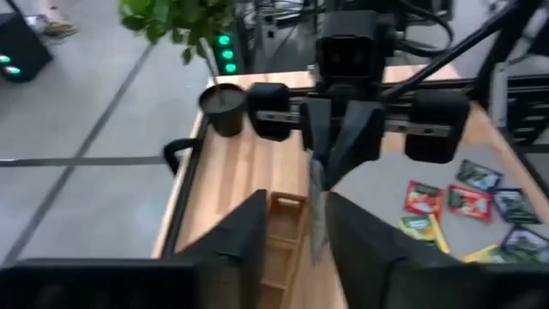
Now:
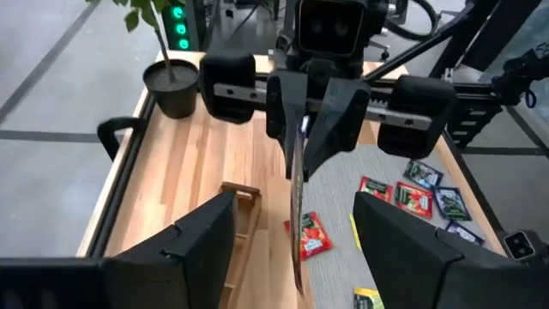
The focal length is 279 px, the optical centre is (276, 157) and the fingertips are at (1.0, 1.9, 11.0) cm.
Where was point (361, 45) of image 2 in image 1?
[378, 67]
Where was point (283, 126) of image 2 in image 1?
[312, 143]
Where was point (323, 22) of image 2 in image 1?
[341, 55]
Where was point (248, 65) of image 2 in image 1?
[282, 95]
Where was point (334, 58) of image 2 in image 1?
[355, 81]
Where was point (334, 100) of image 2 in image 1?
[353, 120]
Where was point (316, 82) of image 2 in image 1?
[340, 103]
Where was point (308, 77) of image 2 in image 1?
[331, 101]
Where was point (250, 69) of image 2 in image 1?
[284, 98]
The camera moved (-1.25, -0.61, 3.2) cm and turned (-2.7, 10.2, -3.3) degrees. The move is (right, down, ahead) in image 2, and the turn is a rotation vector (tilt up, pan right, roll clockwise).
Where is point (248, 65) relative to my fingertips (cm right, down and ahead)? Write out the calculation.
Same point in image 1: (282, 95)
Lens distortion: small, but the point shifts too little to triangulate reliably
Depth ≈ 22.4 cm
Right of the camera = (x - centre x) × depth / focal length = (248 - 276) × 22.4 / 279 = -2.2 cm
Down from the camera = (y - centre y) × depth / focal length = (65 - 157) × 22.4 / 279 = -7.4 cm
Offset = (right, down, depth) - fingertips = (-2.2, -7.4, 22.4) - (1.0, 1.9, 11.0) = (-3.2, -9.3, 11.4) cm
Between the fingers? no
